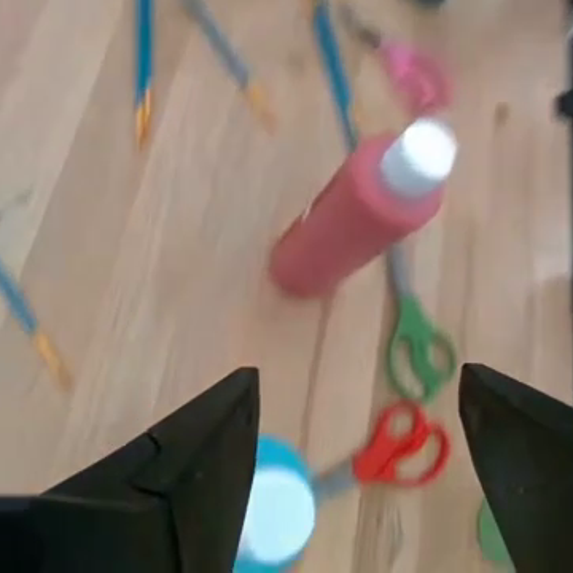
If a grasp were aimed at the exact centre of this view, on which side of the gripper would the pink-red bottle located at x=379, y=199 be, right or left?

right

On which side should I place a label so it sits over the white cap located at x=419, y=158, left or right?

right

